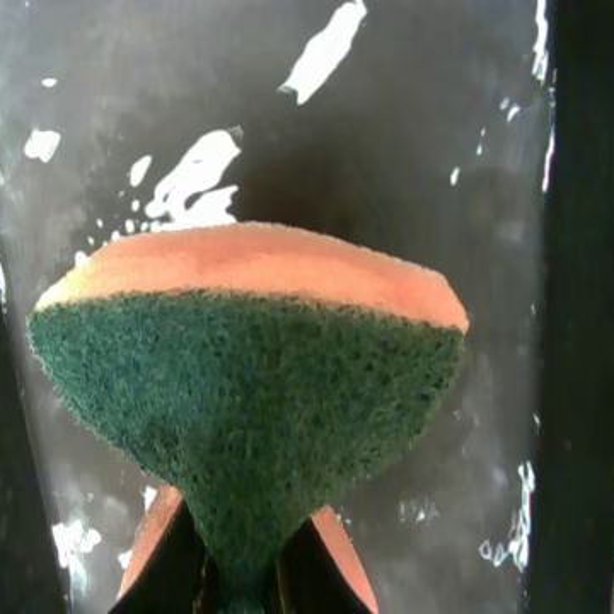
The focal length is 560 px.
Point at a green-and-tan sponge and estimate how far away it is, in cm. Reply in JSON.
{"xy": [261, 389], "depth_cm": 7.0}
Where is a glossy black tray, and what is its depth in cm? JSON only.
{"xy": [401, 164], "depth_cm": 16.5}
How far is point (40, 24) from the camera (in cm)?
16.4
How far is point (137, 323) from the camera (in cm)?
7.3
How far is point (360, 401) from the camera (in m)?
0.07
